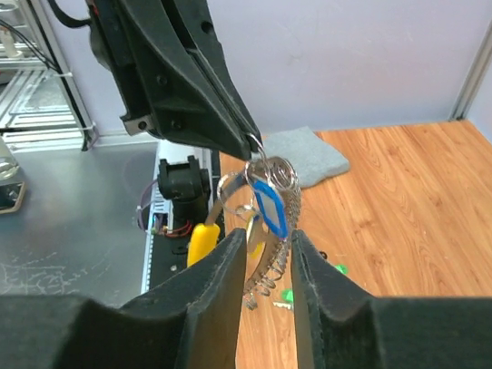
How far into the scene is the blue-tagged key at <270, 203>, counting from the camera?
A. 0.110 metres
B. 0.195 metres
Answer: B
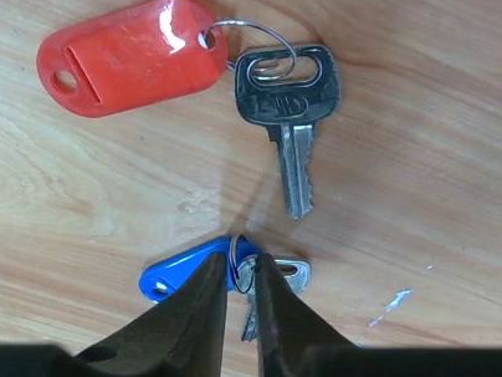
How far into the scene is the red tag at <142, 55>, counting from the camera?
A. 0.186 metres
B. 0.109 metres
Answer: B
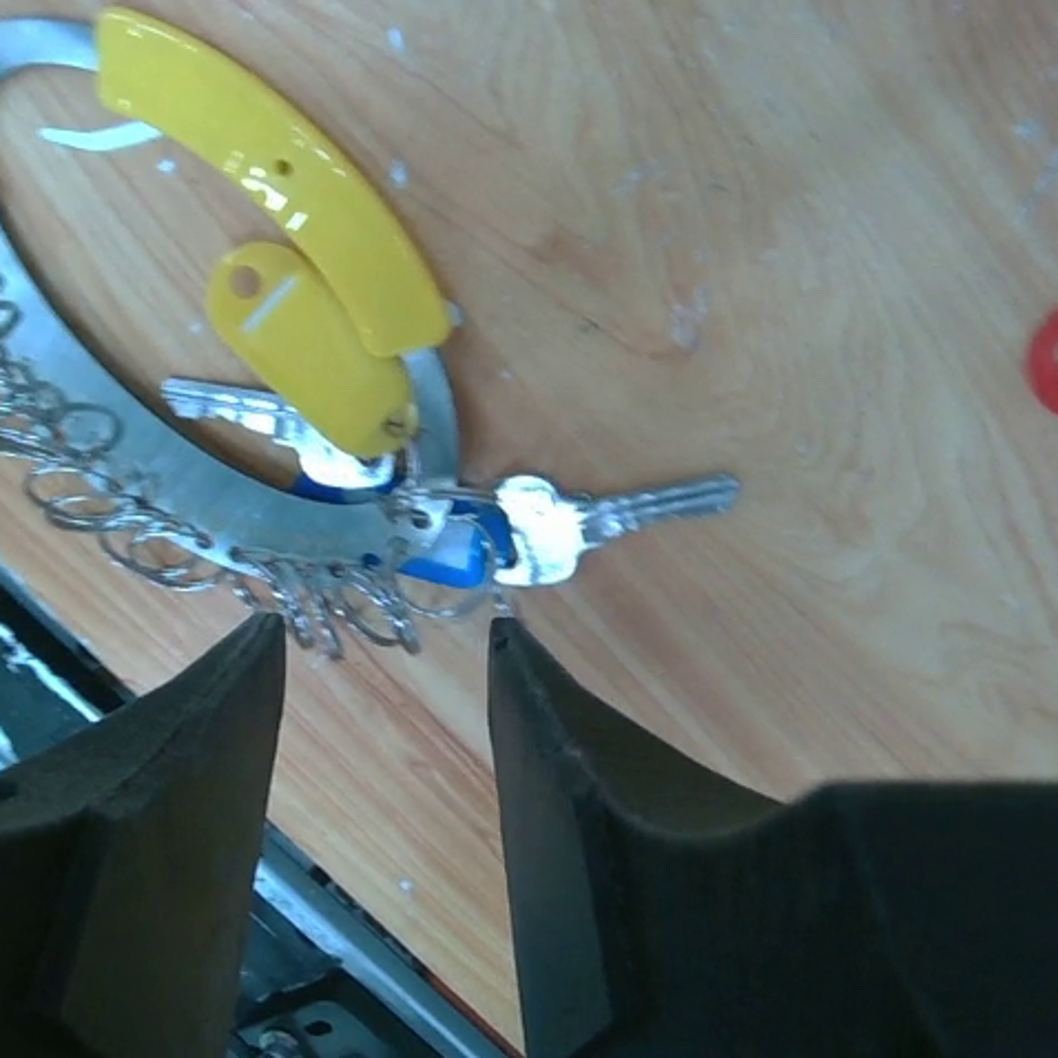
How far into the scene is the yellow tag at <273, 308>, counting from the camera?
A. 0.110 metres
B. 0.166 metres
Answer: B
